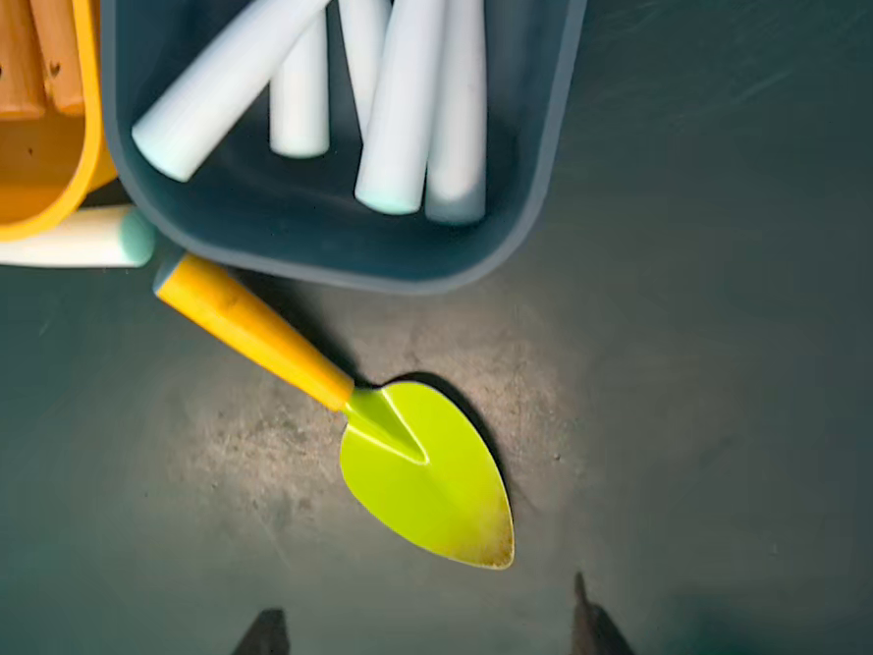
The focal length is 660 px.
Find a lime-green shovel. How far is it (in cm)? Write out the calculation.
Position in the image: (419, 469)
Opposite edges: (243, 286), (512, 558)
Span in the image = √((512 − 243)² + (558 − 286)²) = 383 px
Real span ≈ 18.6 cm
Depth = focal length × real span / span in the image = 660 × 18.6 / 383 = 32.1 cm
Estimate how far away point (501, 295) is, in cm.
31.3
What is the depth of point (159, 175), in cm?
25.5
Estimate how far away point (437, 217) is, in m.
0.278
